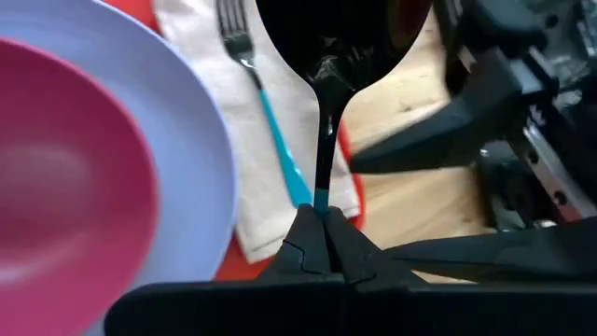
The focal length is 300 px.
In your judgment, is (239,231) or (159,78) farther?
(239,231)

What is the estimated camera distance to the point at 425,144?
13.1 centimetres

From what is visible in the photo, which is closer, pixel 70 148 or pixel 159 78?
pixel 70 148

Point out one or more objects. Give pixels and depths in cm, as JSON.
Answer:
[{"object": "spoon", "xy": [326, 37], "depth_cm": 10.0}, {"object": "teal-handled fork", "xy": [270, 121], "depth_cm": 26.8}, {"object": "pale napkin", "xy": [201, 56], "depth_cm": 24.3}]

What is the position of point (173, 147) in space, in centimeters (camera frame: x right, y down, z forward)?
(-10.0, -1.8, 23.5)

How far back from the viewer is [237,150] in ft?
0.834

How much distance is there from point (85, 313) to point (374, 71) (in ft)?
0.568

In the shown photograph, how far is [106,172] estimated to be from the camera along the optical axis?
183mm

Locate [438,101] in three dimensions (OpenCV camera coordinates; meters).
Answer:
(0.173, -0.087, 0.378)

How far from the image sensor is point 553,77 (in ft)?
0.409

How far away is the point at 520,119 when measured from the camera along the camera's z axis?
13.5cm

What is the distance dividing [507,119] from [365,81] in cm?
7.4

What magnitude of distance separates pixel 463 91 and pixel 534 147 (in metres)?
0.039

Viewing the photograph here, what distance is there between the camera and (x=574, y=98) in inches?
4.93

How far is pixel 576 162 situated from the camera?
12.1cm

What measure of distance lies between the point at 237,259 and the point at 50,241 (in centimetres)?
12.8

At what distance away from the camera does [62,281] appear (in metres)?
0.177

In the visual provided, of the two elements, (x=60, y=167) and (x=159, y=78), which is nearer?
(x=60, y=167)
